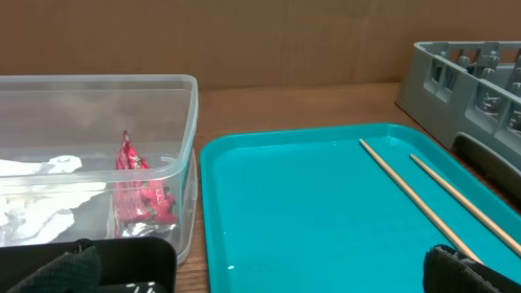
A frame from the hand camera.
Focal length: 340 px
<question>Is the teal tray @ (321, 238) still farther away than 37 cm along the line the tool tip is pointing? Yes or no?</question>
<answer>no</answer>
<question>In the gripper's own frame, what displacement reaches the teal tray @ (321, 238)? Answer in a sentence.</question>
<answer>In the end effector's own frame, reaching the teal tray @ (321, 238) takes a move of 5.4 cm to the right, 15.0 cm down and 17.3 cm forward.</answer>
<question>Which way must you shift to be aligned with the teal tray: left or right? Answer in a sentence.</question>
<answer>To grasp the teal tray, the jaws have to slide right.</answer>
